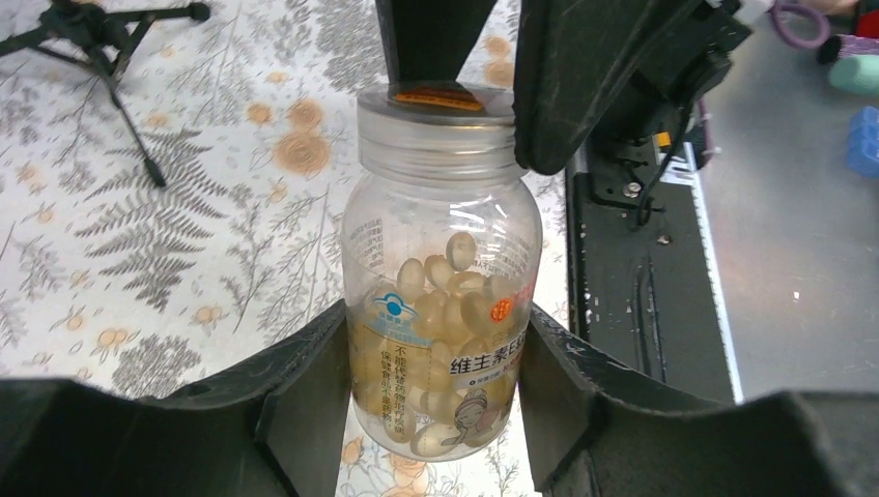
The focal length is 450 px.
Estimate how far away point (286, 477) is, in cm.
7.9
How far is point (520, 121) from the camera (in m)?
0.083
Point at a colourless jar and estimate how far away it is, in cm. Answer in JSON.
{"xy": [441, 223], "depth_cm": 9.1}
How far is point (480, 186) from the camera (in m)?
0.089
